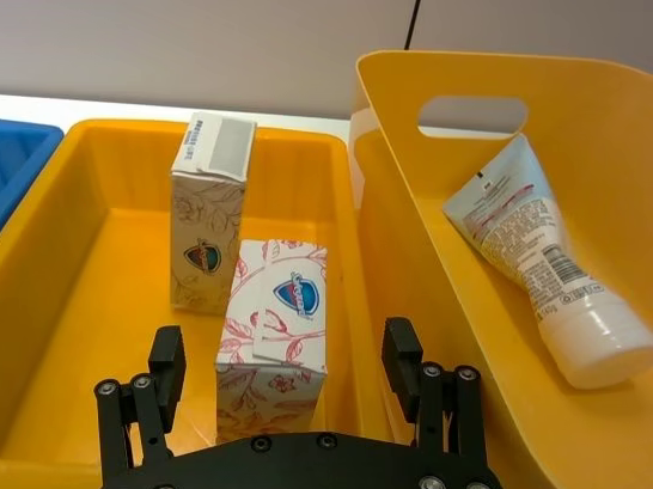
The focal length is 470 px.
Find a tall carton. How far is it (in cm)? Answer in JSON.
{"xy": [208, 213], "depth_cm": 22.5}
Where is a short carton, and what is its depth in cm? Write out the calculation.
Position in the image: (273, 324)
Edge pixels: (220, 339), (325, 339)
Apparent size = 325 - 220 = 105 px
Actual size ~ 3.3 cm
Depth = focal length * actual size / apparent size = 470 * 3.3 / 105 = 14.8 cm
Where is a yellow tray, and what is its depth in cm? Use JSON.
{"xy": [68, 298], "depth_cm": 28.5}
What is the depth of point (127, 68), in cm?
44.5
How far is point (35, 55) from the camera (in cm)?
44.1
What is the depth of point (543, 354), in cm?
27.9
